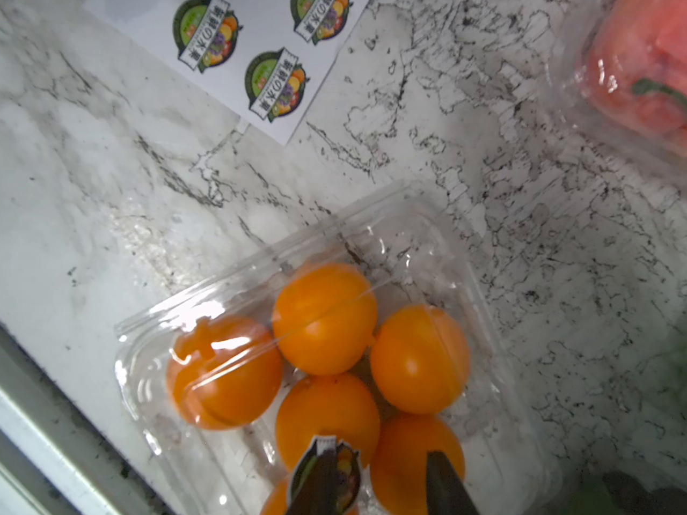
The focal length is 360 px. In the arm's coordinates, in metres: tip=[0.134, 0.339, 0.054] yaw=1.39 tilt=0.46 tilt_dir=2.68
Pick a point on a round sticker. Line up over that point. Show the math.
Round sticker: at (350, 478)
Spot straight below the gripper: (378, 450)
Gap right in the image: about -0.009 m
Gap up in the image: about -0.002 m
Image right, in the arm's axes = (cos(yaw), sin(yaw)) = (cos(1.39), sin(1.39)) = (0.180, 0.984)
Image up, in the arm's axes = (-sin(yaw), cos(yaw)) = (-0.984, 0.180)
Move = gap right * image right + gap up * image up = -0.009 * (0.180, 0.984) + (-0.002) * (-0.984, 0.180) = (0.000, -0.009) m
Target = tip + move = (0.134, 0.339) + (0.000, -0.009) = (0.134, 0.330) m
Distance to move = sqrt(0.000^2 + (-0.009)^2) = 0.009 m
Lined up to begin with (within 0.02 m)? 0.009 < 0.02, so yes
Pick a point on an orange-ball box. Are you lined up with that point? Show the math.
Orange-ball box: at (438, 260)
Spot straight below the gripper: (378, 450)
Gap right in the image: about 0.026 m
Gap up in the image: about 0.054 m
Image right, in the arm's axes = (cos(yaw), sin(yaw)) = (cos(1.39), sin(1.39)) = (0.180, 0.984)
Image up, in the arm's axes = (-sin(yaw), cos(yaw)) = (-0.984, 0.180)
Move = gap right * image right + gap up * image up = 0.026 * (0.180, 0.984) + 0.054 * (-0.984, 0.180) = (-0.048, 0.035) m
Target = tip + move = (0.134, 0.339) + (-0.048, 0.035) = (0.086, 0.374) m
Distance to move = sqrt((-0.048)^2 + 0.035^2) = 0.059 m
Lined up (within 0.02 m)? 0.059 >= 0.02, so no
